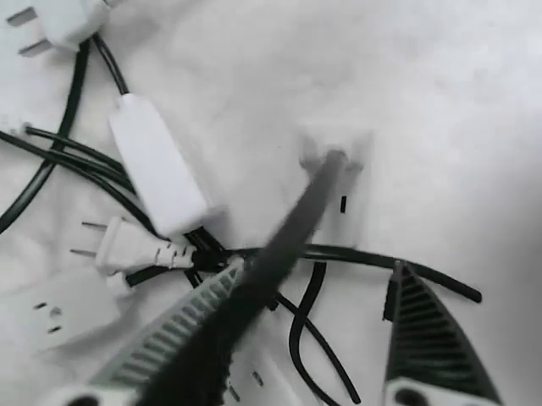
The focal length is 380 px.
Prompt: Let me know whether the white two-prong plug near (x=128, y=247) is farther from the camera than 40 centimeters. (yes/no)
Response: No.

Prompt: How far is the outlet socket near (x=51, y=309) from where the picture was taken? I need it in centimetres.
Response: That's 16.7 centimeters.

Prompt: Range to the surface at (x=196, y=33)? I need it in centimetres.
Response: Somewhere near 15.7 centimeters.

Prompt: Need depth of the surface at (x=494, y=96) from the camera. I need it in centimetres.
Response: Roughly 14.7 centimeters from the viewpoint.

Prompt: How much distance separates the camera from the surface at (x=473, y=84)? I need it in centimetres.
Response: The surface at (x=473, y=84) sits about 14.7 centimeters away.

